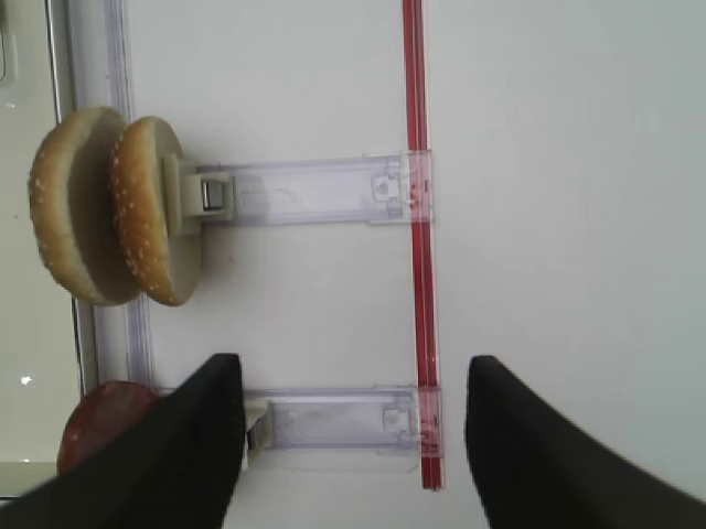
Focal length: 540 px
The sesame bun @ (72, 209) sits 6.1 inches from the gripper's fingertips.
Measured from the fingertips, the red strip @ (427, 366) is 7.2 inches away.
